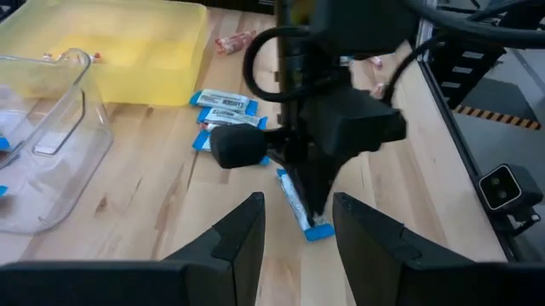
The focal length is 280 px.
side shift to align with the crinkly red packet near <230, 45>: left: 9.0 cm
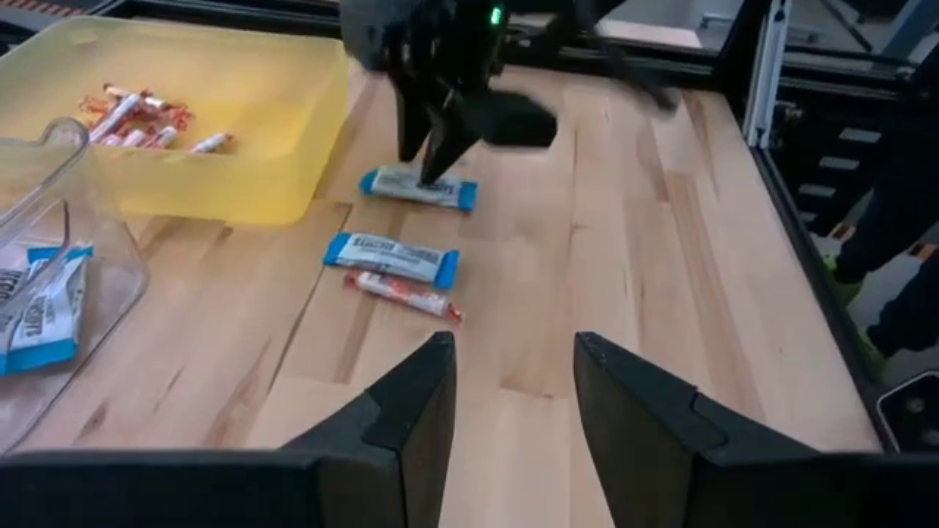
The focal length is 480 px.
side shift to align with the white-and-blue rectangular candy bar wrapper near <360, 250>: left: 9.1 cm
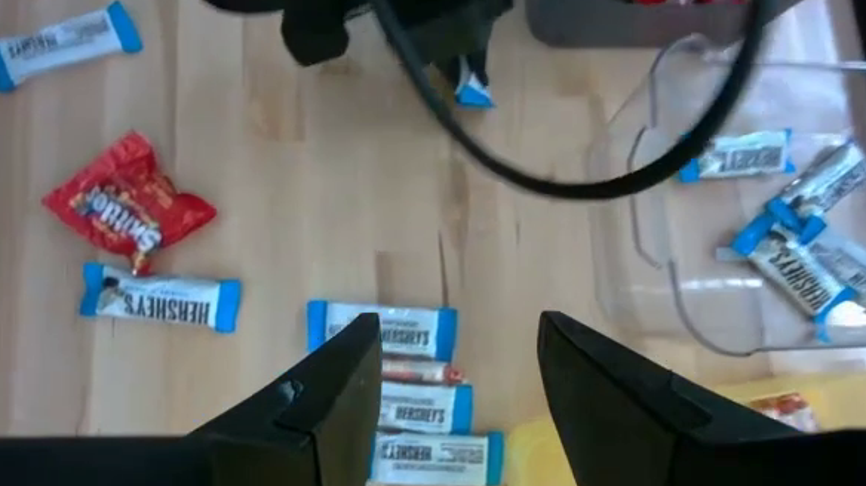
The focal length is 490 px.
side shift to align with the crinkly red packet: left: 20.1 cm
